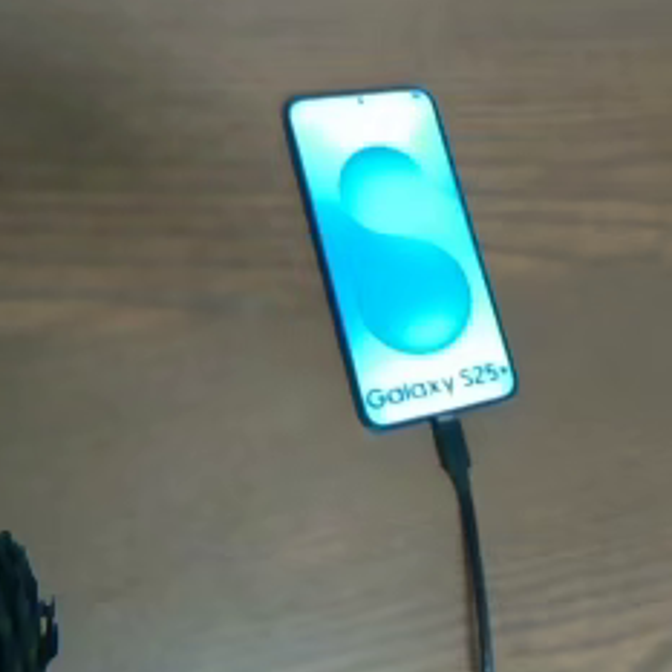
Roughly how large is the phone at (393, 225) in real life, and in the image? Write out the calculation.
True span ≈ 15.6 cm
Endpoints: (359, 93), (442, 414)
Span in the image = sqrt((442 - 359)^2 + (414 - 93)^2) = 332 px
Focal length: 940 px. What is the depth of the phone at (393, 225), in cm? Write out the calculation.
Depth = focal length * true span / span in the image = 940 * 15.6 / 332 = 44.2 cm
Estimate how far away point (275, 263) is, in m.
0.412
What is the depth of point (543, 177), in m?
0.480
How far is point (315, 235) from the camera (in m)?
0.419
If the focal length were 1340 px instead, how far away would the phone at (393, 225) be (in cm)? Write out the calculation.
Depth = focal length * true span / span in the image = 1340 * 15.6 / 332 = 63.0 cm
